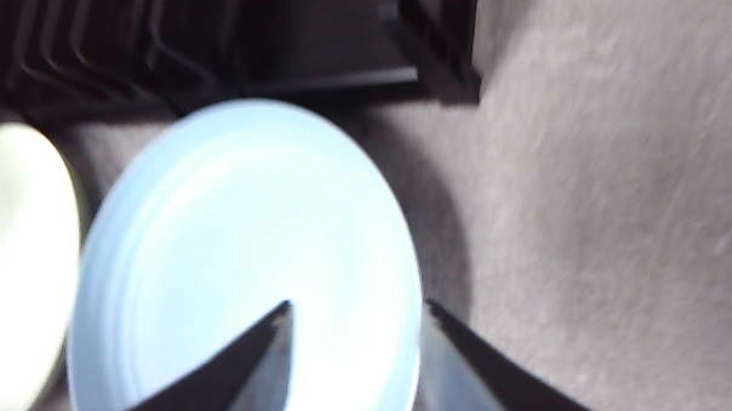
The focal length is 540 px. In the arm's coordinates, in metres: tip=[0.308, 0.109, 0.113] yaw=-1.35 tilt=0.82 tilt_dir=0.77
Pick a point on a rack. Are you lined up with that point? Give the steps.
Rack: at (240, 15)
Going straight down, the gripper lands at: (488, 358)
Gap right in the image ≈ -0.107 m
Gap up in the image ≈ 0.167 m
Image right, in the arm's axes = (cos(yaw), sin(yaw)) = (cos(-1.35), sin(-1.35)) = (0.219, -0.976)
Image up, in the arm's axes = (-sin(yaw), cos(yaw)) = (0.976, 0.219)
Move = gap right * image right + gap up * image up = -0.107 * (0.219, -0.976) + 0.167 * (0.976, 0.219) = (0.140, 0.141) m
Goal = tip + move = (0.308, 0.109) + (0.140, 0.141) = (0.448, 0.250) m
Distance to move = sqrt(0.140^2 + 0.141^2) = 0.199 m
Lined up (within 0.02 m)? 0.199 >= 0.02, so no
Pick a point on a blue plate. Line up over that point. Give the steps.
Blue plate: at (240, 246)
Going straight down, the gripper lands at: (488, 358)
Gap right in the image ≈ -0.124 m
Gap up in the image ≈ 0.055 m
Image right, in the arm's axes = (cos(yaw), sin(yaw)) = (cos(-1.35), sin(-1.35)) = (0.219, -0.976)
Image up, in the arm's axes = (-sin(yaw), cos(yaw)) = (0.976, 0.219)
Move = gap right * image right + gap up * image up = -0.124 * (0.219, -0.976) + 0.055 * (0.976, 0.219) = (0.027, 0.133) m
Goal = tip + move = (0.308, 0.109) + (0.027, 0.133) = (0.335, 0.242) m
Distance to move = sqrt(0.027^2 + 0.133^2) = 0.136 m
Lined up before the move (within 0.02 m)? 0.136 >= 0.02, so no
